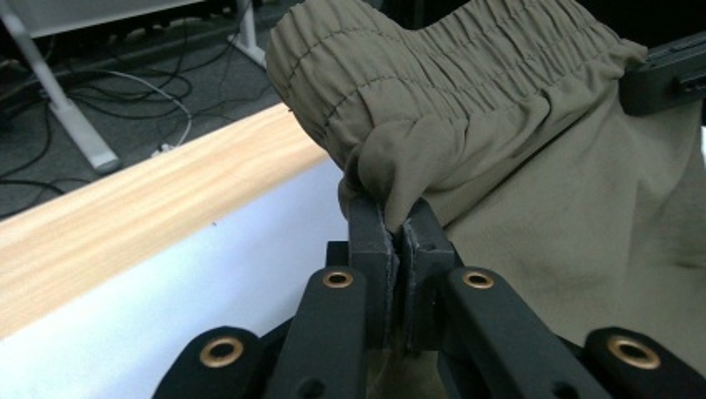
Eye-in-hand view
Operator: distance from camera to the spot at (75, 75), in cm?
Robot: 139cm
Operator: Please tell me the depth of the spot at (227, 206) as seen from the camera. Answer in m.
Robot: 0.25m
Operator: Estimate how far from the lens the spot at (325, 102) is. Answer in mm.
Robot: 109mm
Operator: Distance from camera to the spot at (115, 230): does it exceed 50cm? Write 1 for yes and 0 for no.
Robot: 0
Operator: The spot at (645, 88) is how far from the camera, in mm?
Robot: 166mm
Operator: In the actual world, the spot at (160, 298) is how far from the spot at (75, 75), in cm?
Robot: 164cm
